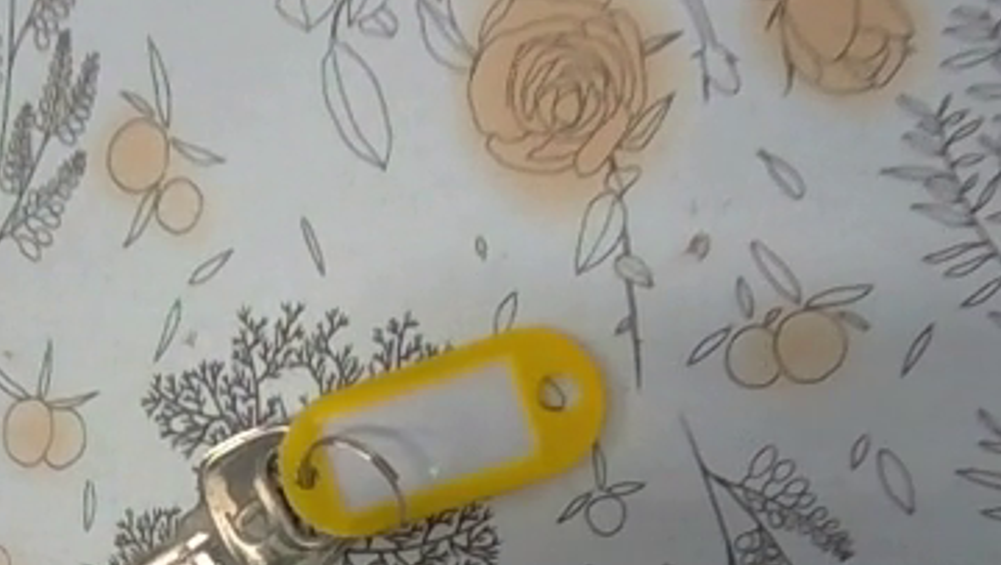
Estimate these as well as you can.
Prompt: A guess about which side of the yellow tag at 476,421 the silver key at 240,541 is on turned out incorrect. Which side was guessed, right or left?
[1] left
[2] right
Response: [2]

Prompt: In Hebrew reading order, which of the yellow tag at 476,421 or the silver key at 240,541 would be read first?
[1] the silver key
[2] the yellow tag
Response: [2]

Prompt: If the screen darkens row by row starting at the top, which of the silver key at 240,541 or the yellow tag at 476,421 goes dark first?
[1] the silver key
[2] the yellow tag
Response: [2]

